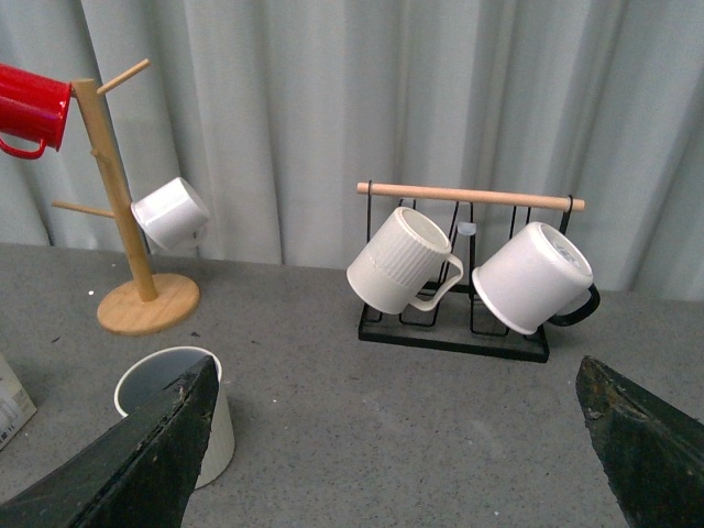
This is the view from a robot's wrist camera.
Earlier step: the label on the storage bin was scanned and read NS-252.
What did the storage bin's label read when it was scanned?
The storage bin's label read NS-252.
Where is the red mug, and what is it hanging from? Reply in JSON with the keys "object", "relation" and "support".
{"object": "red mug", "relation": "hanging on", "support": "wooden mug tree"}
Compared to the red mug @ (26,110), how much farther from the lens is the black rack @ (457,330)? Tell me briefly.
Estimated 13.9 centimeters.
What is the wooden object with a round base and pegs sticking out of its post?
It is a wooden mug tree, a stand for hanging mugs.
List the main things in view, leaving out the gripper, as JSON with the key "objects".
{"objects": ["red mug", "wooden mug tree", "white mug on the mug tree", "ribbed white mug", "white mug with a black handle", "black rack with a wooden bar", "white cup standing on the table", "grey curtain", "grey tabletop"]}
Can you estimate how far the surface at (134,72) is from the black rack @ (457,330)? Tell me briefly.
Somewhere around 46.6 centimeters.
